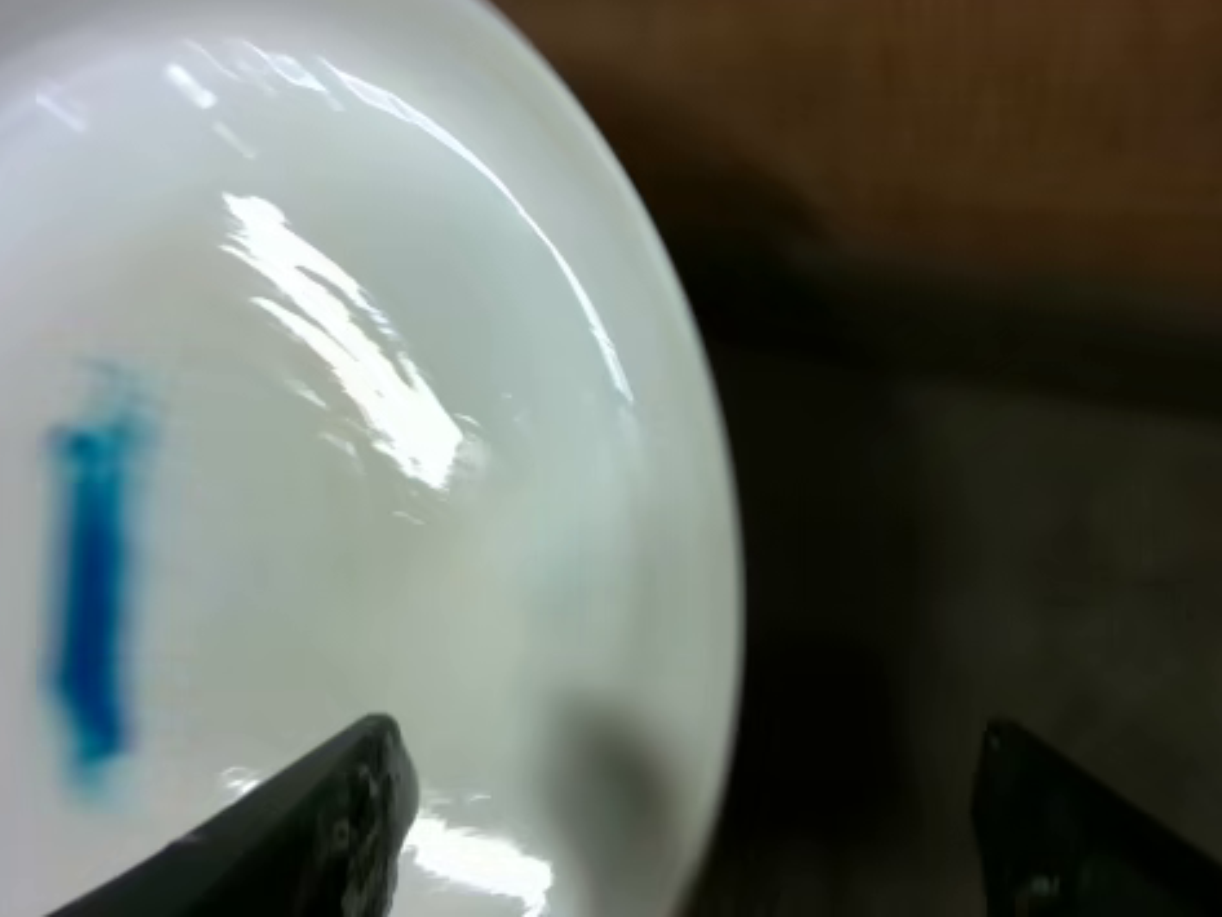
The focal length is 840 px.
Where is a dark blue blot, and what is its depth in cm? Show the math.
Position in the image: (96, 443)
Opposite edges: (80, 783), (105, 371)
Size in pixels = sqrt((105 - 80)^2 + (783 - 371)^2) = 413 px
Actual size: about 7.1 cm
Depth = focal length * actual size / size in pixels = 840 * 7.1 / 413 = 14.4 cm
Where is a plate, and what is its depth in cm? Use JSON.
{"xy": [303, 481], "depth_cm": 13.9}
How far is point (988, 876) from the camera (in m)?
0.090
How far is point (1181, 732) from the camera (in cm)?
11.6
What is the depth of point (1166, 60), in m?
0.132
